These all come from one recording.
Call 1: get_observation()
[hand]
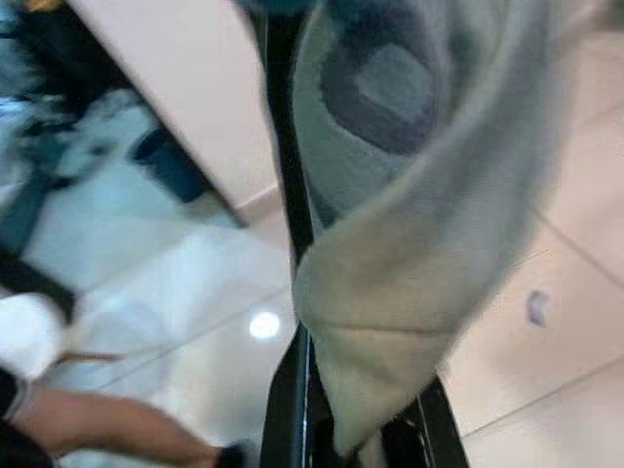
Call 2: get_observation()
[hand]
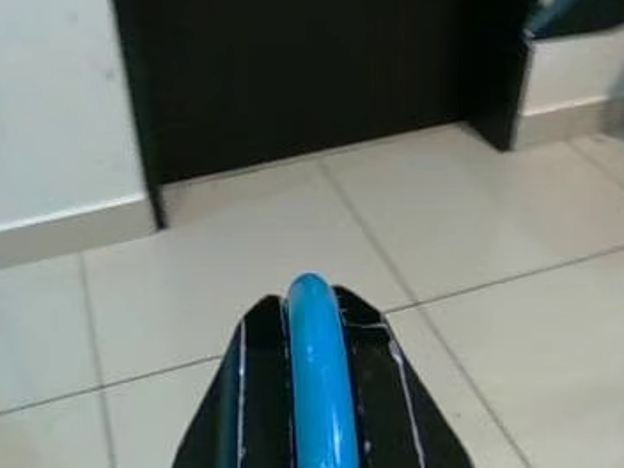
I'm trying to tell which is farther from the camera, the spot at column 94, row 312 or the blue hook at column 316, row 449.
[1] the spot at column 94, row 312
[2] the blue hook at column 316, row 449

1

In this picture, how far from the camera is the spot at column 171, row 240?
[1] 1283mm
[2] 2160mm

1

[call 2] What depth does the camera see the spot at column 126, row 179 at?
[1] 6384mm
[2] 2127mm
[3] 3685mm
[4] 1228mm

4

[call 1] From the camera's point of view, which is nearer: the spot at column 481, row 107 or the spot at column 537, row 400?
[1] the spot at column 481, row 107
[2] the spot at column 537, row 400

1

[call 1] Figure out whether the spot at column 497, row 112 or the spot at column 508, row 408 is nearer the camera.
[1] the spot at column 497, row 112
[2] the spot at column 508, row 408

1

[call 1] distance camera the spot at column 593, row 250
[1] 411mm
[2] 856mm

2

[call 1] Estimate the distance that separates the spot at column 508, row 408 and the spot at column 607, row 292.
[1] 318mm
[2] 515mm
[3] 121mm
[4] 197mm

1

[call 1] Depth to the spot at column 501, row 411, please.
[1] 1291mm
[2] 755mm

2

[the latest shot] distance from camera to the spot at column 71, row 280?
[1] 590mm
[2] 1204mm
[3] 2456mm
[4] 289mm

2

